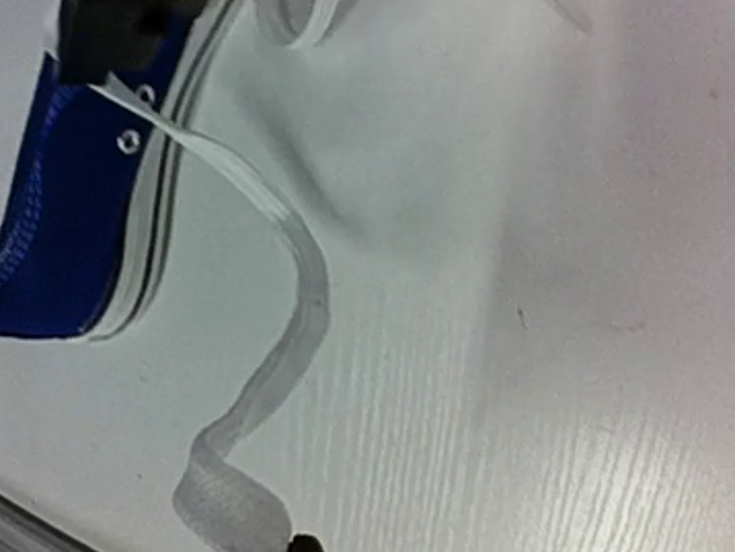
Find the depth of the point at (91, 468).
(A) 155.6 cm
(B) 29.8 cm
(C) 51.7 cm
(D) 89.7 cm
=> (B)
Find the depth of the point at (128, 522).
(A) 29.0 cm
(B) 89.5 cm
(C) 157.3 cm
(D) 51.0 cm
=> (A)
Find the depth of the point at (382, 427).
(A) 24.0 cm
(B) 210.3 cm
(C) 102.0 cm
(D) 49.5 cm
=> (A)
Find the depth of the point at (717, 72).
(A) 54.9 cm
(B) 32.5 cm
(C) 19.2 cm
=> (C)
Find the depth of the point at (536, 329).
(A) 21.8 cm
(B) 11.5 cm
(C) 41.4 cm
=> (A)
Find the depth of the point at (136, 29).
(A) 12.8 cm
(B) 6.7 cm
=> (A)
